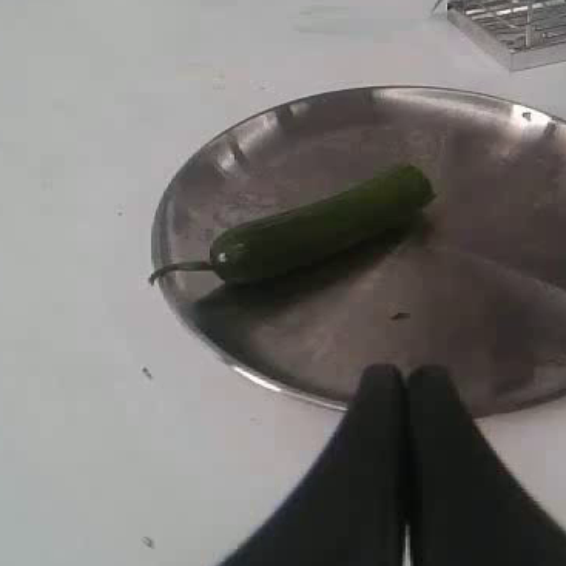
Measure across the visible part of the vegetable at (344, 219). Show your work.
Real span ≈ 11.9 cm
Endpoints: (207, 271), (431, 187)
Span in the image = sqrt((431 - 207)^2 + (271 - 187)^2) = 239 px
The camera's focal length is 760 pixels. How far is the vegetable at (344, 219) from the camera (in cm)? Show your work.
Depth = focal length * real span / span in the image = 760 * 11.9 / 239 = 37.8 cm
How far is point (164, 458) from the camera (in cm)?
28.4
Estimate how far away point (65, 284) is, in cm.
35.9
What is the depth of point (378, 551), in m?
0.07
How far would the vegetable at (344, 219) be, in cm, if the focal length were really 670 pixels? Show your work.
Depth = focal length * real span / span in the image = 670 * 11.9 / 239 = 33.4 cm
